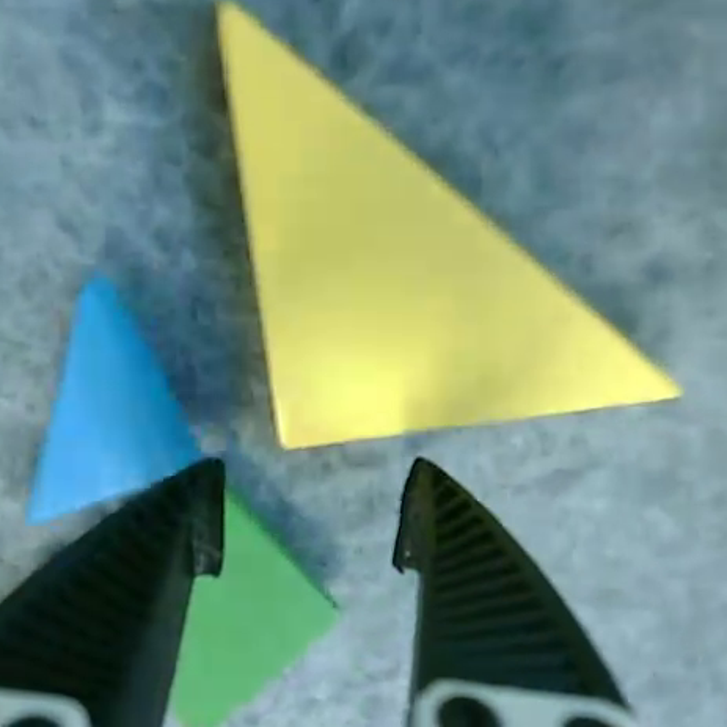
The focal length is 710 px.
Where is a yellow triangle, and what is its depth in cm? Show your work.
Position in the image: (410, 319)
Opposite edges: (273, 403), (456, 191)
Size in pixels = sqrt((456 - 273)^2 + (403 - 191)^2) = 280 px
Actual size ≈ 4.3 cm
Distance = focal length * actual size / size in pixels = 710 * 4.3 / 280 = 10.9 cm
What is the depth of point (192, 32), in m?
0.102
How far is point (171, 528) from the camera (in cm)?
10.3
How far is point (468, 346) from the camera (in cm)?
11.3
